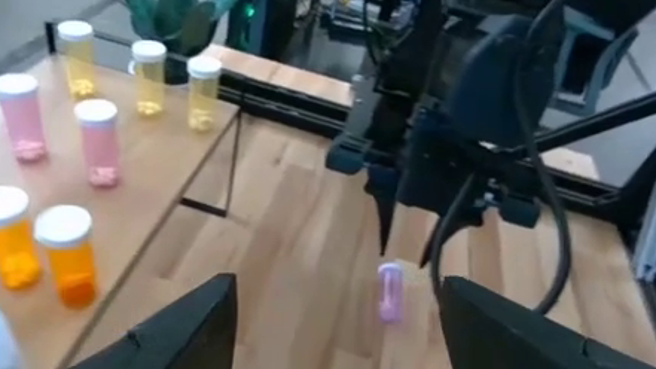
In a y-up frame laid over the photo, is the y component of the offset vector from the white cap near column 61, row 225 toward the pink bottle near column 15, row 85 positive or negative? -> positive
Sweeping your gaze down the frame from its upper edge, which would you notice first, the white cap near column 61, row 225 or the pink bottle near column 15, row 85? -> the pink bottle
